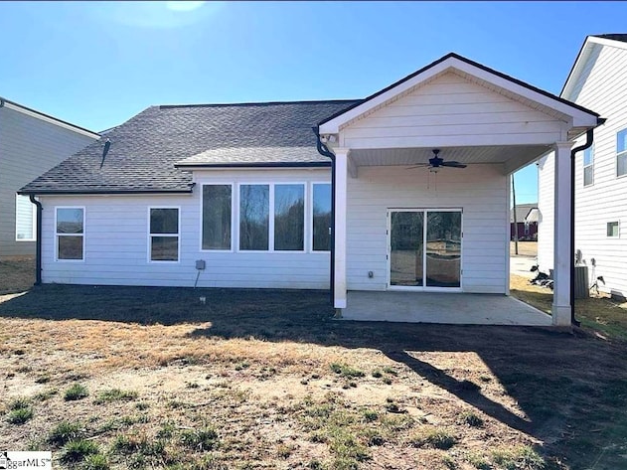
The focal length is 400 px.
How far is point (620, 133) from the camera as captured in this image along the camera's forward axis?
1088cm

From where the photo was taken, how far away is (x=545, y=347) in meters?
5.92

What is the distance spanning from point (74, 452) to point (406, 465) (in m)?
2.44

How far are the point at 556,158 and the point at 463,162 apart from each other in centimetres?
338

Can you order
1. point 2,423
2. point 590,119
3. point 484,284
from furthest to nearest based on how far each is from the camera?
point 484,284
point 590,119
point 2,423

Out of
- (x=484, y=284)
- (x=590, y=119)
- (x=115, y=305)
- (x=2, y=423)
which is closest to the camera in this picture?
(x=2, y=423)

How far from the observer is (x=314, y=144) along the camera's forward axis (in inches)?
488

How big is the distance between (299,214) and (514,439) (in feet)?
27.5

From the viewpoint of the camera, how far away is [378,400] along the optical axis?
13.1 feet

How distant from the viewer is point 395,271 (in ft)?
36.4

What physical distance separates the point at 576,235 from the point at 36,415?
14947 mm

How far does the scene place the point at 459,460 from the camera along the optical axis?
116 inches

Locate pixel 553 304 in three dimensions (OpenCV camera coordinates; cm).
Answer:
(422, 122, 712)

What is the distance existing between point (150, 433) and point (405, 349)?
12.0ft

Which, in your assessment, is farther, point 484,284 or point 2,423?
point 484,284

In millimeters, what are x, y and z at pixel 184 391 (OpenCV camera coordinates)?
(-1334, 1609, 4171)

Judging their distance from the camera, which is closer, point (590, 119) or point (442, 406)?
point (442, 406)

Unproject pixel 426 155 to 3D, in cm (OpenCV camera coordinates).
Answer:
(261, -184, 935)

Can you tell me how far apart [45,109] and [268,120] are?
450 inches

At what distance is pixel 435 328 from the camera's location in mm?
7036

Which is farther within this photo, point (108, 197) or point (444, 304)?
point (108, 197)

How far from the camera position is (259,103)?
1578 centimetres

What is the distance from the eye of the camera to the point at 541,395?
413 cm
